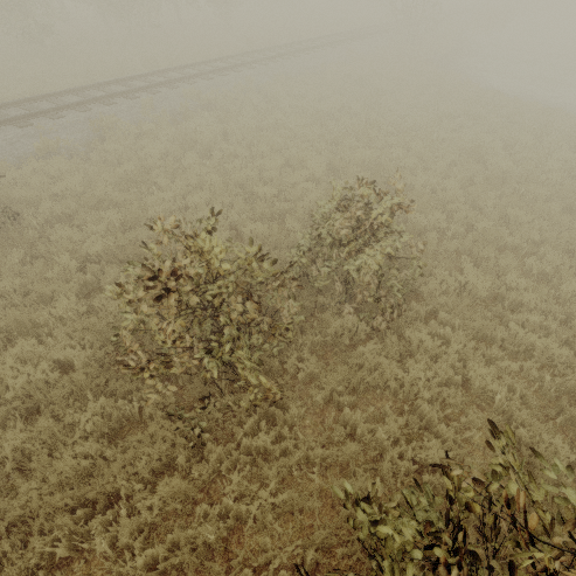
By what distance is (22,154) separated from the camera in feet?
38.3

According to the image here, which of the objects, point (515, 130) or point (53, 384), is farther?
point (515, 130)

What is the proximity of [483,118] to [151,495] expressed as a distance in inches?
652

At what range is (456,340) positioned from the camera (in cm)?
618

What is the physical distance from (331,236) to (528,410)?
4.14 meters

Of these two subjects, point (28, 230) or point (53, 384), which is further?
point (28, 230)

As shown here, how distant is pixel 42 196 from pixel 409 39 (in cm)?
2769

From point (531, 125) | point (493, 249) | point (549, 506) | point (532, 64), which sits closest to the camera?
point (549, 506)

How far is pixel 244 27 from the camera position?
32.0m

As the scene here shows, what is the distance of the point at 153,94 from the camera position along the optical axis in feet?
51.3

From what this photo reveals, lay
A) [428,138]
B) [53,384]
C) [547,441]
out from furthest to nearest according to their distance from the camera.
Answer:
[428,138], [53,384], [547,441]

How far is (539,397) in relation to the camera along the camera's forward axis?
18.5ft

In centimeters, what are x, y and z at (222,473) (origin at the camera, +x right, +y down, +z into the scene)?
(-79, 231, 459)

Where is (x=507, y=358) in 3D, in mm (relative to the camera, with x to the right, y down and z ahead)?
(3861, 1237, 6161)

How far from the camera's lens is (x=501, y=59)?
27246 mm

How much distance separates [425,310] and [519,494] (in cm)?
532

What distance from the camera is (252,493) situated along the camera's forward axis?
4510mm

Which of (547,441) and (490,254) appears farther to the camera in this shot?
(490,254)

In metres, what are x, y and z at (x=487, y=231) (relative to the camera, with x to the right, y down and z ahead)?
(4.66, -1.28, 8.36)

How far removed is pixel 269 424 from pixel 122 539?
6.95 ft

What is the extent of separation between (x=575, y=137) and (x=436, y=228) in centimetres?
897

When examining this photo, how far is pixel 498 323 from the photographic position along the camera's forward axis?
6523 millimetres

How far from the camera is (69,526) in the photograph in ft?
13.8
